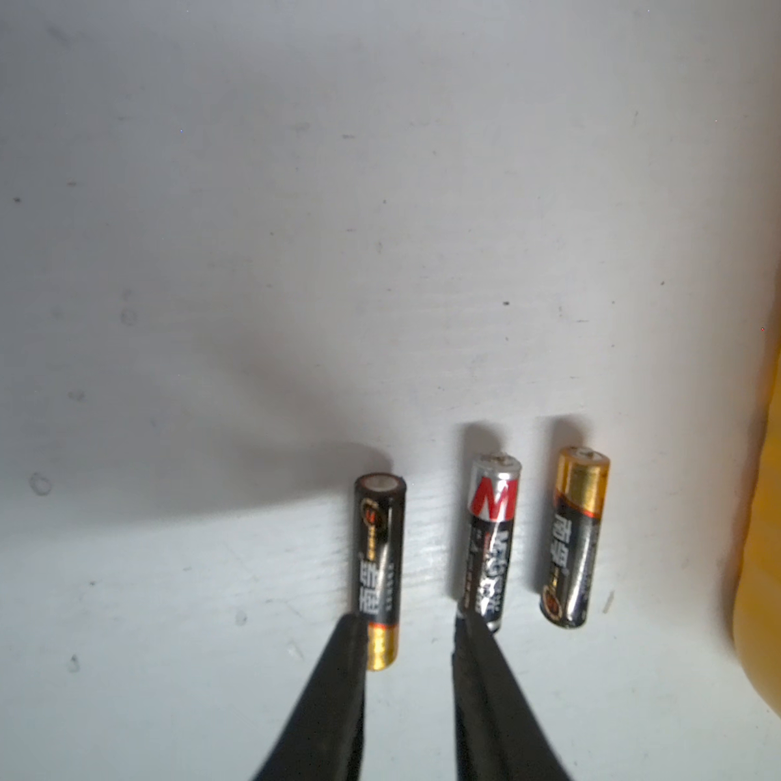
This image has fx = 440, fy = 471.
How far across, left or right, is the black-and-gold battery from the jaws? Tell me briefly. About 0.9 centimetres left, I think.
Still short of the black-and-gold battery after the jaws advance 3 centimetres straight ahead? Write 1 for yes and 0 for no. 0
